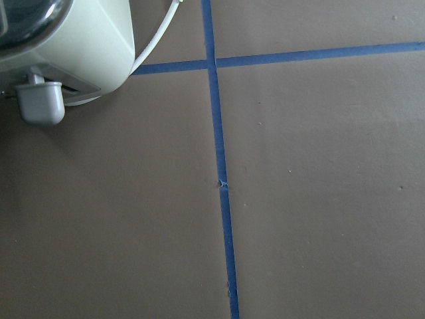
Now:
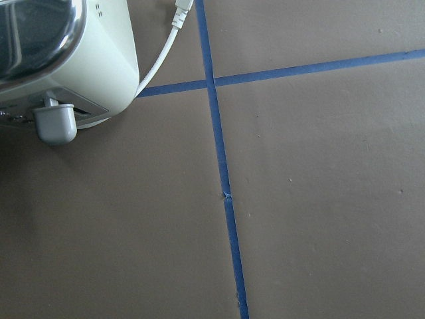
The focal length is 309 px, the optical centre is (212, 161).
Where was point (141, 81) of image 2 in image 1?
[136, 58]
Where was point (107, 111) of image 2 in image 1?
[98, 90]
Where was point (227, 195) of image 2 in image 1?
[223, 184]
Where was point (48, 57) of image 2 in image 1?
[33, 28]
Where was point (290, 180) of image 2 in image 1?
[289, 171]
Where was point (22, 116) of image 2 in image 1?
[4, 92]
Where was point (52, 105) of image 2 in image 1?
[36, 82]
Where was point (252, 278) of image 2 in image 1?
[243, 268]
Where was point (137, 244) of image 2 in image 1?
[127, 230]
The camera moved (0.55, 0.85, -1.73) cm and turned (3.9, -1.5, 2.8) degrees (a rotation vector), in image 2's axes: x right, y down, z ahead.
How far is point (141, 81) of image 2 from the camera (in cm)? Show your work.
Match in image 1: (136, 58)
Lens distortion: small
With the camera's turn undone = (136, 58) rotated by (-3.9, 1.5, -2.8) degrees = (142, 85)
Parallax in y = 85 - 81 = 4 px, too small to triangulate
Depth by eye: about 36.0 cm
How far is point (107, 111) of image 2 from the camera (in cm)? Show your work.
Match in image 1: (98, 90)
Lens distortion: small
With the camera's turn undone = (98, 90) rotated by (-3.9, 1.5, -2.8) degrees = (106, 118)
Parallax in y = 118 - 111 = 7 px, too small to triangulate
Depth by eye: about 30.4 cm
